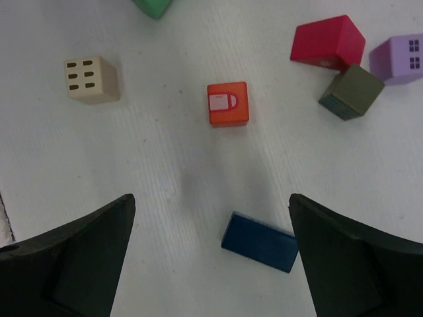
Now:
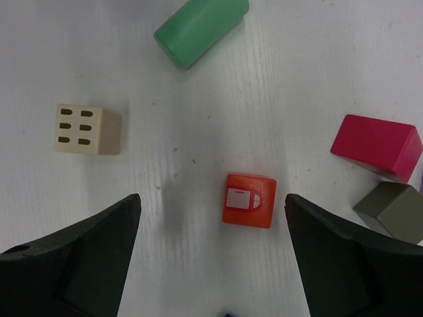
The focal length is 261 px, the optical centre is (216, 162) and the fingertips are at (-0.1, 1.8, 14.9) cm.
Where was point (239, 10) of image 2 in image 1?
out of view
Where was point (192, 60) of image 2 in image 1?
[163, 8]
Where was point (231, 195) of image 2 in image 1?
[213, 100]
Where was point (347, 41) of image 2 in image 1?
out of view
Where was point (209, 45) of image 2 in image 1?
out of view
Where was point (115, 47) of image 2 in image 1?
[100, 15]
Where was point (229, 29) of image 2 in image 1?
out of view
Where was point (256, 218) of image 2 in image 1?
[236, 114]
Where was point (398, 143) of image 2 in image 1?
[337, 32]
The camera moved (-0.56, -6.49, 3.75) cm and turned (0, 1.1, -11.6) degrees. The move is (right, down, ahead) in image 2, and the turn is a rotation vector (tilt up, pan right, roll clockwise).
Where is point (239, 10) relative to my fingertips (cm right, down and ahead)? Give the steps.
In image 1: out of view, so can't triangulate
Depth ≈ 16.2 cm
Right of the camera = (x - centre x) * depth / focal length = (239 - 216) * 16.2 / 261 = 1.4 cm
Down from the camera = (y - centre y) * depth / focal length = (10 - 162) * 16.2 / 261 = -9.4 cm
Offset = (right, down, depth) - fingertips = (1.4, -9.4, 16.2) - (-0.1, 1.8, 14.9) = (1.5, -11.2, 1.3) cm
If I closed now, would that point be between the fingertips? no
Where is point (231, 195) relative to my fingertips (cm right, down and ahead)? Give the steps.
In image 1: (213, 100)
Lens distortion: small
With the camera's turn undone = (213, 100) rotated by (0, -1.1, 11.6) degrees = (221, 100)
Parallax in y = 100 - 195 = -95 px
Pixels from centre = 100 - 162 = -62 px
Depth = (focal length * move down - pixels from centre * move ahead) / parallax = (261 * (-6.49) - (-62) * 3.75) / (-95) = (-1693.89 - (-232.5)) / (-95) = -1461.39 / (-95) = 15.4 cm
Right of the camera = (x - centre x) * depth / focal length = (231 - 216) * 15.4 / 261 = 0.9 cm
Down from the camera = (y - centre y) * depth / focal length = (195 - 162) * 15.4 / 261 = 1.9 cm
Offset = (right, down, depth) - fingertips = (0.9, 1.9, 15.4) - (-0.1, 1.8, 14.9) = (1.0, 0.1, 0.5) cm
If I closed now, would that point be between the fingertips? yes
